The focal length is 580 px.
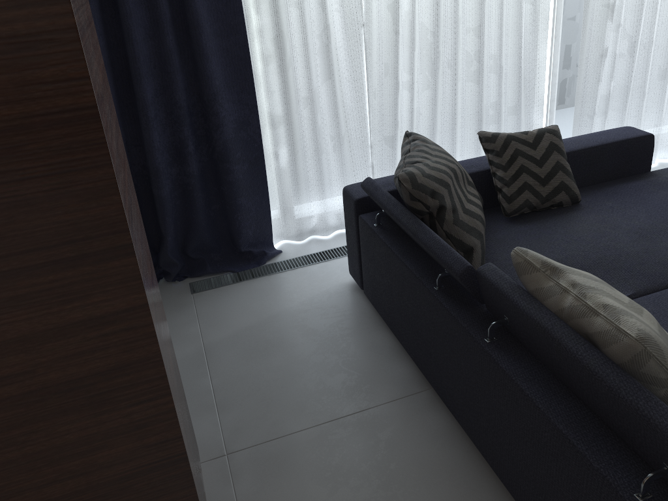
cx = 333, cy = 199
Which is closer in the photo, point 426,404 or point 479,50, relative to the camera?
point 426,404

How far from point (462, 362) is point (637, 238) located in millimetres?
1032

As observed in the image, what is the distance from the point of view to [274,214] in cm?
314

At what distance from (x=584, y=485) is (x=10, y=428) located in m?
1.24

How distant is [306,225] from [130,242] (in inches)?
82.1

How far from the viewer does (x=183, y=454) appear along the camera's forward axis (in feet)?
4.46

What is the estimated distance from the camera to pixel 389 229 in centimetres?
232

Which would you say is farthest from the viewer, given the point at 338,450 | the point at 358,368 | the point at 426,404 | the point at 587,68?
the point at 587,68

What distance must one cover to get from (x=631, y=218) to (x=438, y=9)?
1372mm

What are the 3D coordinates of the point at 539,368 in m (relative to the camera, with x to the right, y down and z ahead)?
(0.54, 0.45, 1.52)

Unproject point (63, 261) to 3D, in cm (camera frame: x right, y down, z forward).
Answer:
(-52, 12, 110)

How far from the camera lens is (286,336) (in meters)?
2.46

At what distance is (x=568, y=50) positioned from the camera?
3.54 meters

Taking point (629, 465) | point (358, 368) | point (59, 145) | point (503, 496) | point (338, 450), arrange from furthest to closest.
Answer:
1. point (358, 368)
2. point (338, 450)
3. point (503, 496)
4. point (629, 465)
5. point (59, 145)

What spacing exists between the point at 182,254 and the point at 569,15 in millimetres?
2638

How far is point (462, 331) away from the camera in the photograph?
1.73 m

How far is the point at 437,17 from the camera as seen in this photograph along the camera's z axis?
2956mm

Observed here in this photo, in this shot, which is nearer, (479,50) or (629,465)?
(629,465)

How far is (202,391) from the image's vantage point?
2193 millimetres

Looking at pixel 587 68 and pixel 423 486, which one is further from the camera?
pixel 587 68

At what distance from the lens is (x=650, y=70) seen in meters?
3.50

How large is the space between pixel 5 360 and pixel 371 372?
54.2 inches

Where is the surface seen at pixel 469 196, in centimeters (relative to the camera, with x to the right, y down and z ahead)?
(53, -1, 228)
